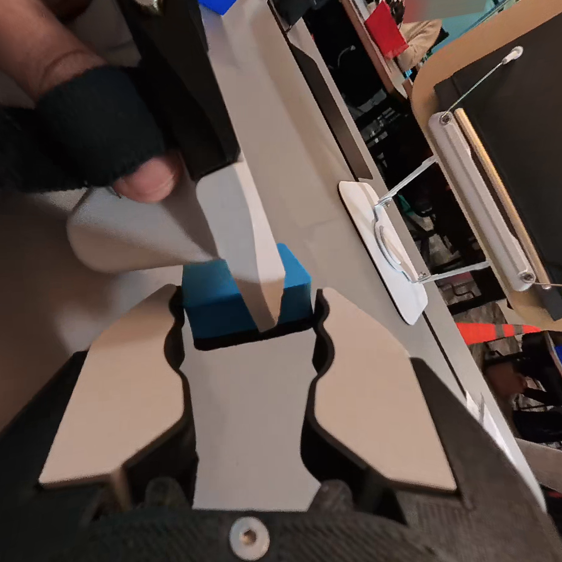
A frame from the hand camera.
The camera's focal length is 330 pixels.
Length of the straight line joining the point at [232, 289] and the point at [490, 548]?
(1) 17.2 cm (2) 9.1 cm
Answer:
(2)
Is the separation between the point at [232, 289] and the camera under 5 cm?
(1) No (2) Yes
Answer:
(1)
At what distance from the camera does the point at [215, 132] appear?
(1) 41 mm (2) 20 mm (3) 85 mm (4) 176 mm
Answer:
(3)
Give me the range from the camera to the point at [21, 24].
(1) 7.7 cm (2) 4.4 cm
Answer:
(1)
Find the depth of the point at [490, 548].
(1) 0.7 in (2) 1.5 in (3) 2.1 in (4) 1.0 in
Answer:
(3)
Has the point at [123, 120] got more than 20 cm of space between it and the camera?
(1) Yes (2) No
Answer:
(2)
